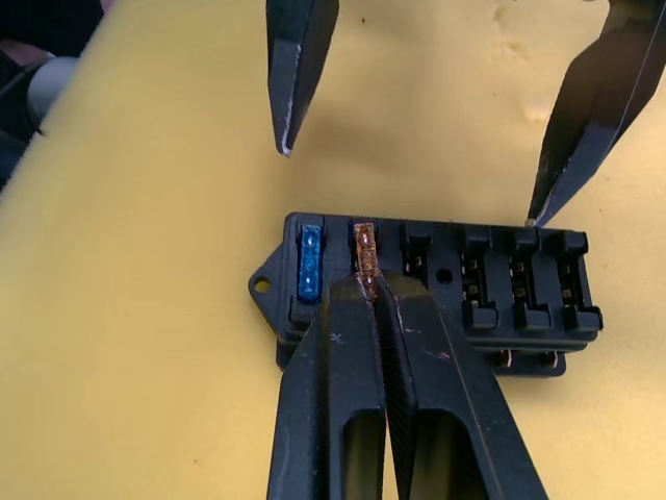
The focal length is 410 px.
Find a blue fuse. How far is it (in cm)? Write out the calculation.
Pixel: (310, 260)
Endpoints: (308, 303), (312, 225)
Span in pixels = sqrt((312 - 308)^2 + (303 - 225)^2) = 78 px
True span ≈ 2.3 cm
Distance from the camera = focal length * true span / span in pixels = 410 * 2.3 / 78 = 12.1 cm
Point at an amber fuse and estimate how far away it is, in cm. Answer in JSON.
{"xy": [364, 243], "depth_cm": 11.1}
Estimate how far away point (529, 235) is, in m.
0.125
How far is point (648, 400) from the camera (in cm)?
13.6
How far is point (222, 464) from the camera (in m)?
0.116
